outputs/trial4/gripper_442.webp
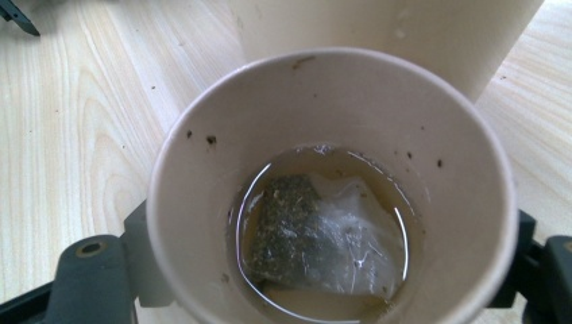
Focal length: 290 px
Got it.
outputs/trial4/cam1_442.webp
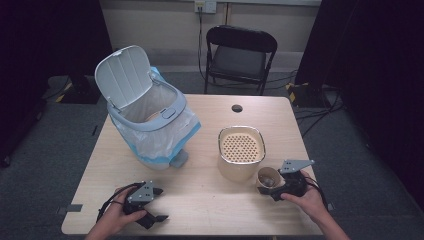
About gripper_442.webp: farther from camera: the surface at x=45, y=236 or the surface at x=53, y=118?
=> The surface at x=53, y=118
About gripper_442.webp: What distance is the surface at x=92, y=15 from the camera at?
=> Approx. 11.4 in
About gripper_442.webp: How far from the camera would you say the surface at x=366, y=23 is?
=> Approx. 3.4 in
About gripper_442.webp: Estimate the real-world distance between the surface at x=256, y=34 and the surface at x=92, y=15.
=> Approx. 10.3 in
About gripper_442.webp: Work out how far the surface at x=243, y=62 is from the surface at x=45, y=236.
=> Approx. 6.3 in
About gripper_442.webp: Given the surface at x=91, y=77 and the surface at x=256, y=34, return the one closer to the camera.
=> The surface at x=256, y=34
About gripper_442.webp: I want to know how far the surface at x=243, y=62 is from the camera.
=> Approx. 8.5 in
